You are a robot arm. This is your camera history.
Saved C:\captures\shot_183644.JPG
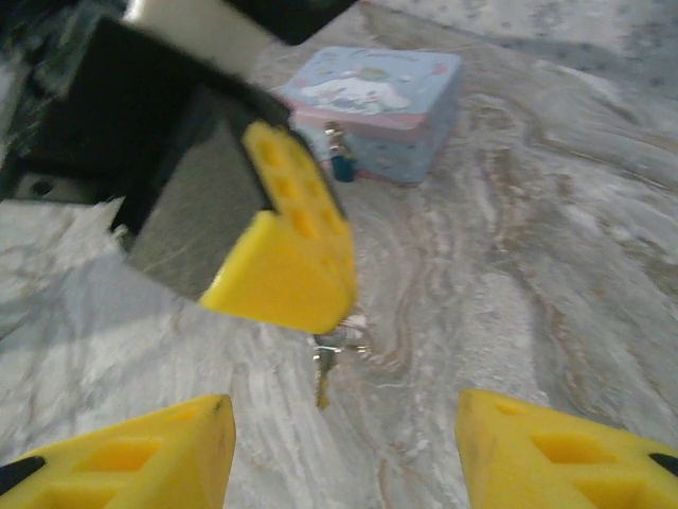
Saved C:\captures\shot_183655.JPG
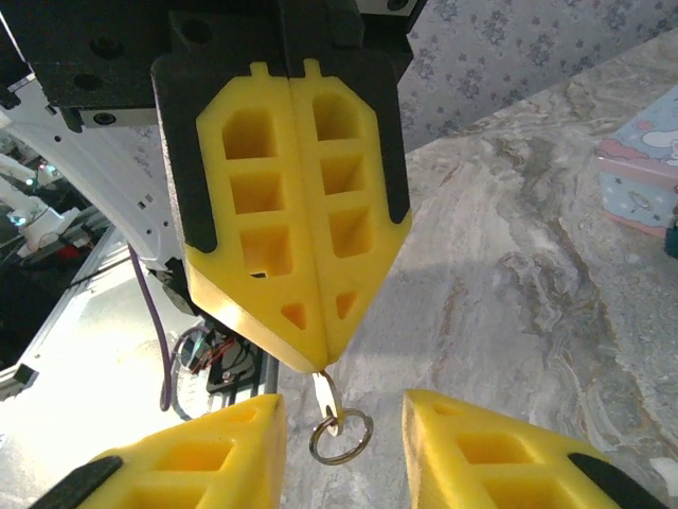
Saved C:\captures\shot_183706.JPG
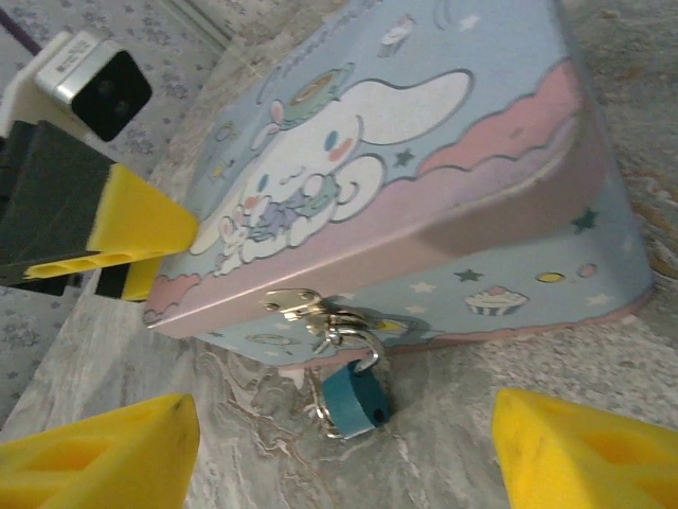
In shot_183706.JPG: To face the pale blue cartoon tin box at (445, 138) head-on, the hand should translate 2.3cm to the right and 5.6cm up.
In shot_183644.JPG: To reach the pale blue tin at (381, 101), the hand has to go right.
